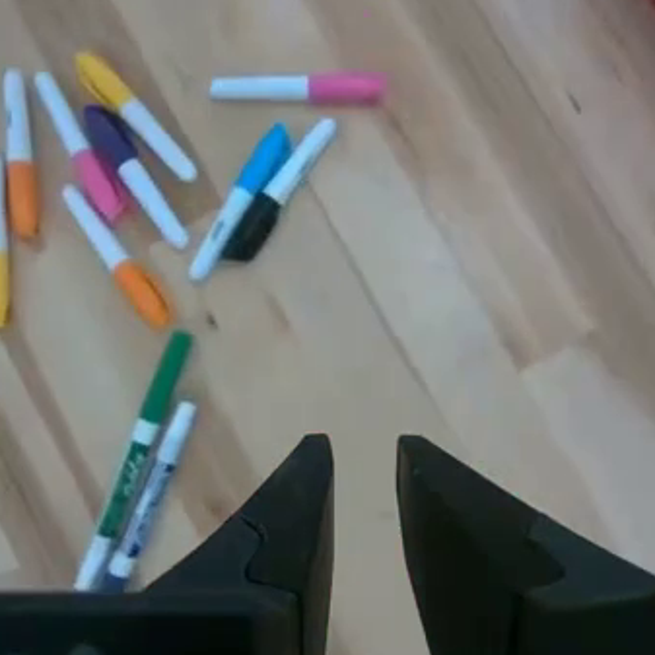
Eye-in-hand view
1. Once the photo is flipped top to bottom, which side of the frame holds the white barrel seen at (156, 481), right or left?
Left.
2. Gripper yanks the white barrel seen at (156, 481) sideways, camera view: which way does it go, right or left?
Right.
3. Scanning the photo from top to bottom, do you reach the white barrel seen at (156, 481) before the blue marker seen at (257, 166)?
No.
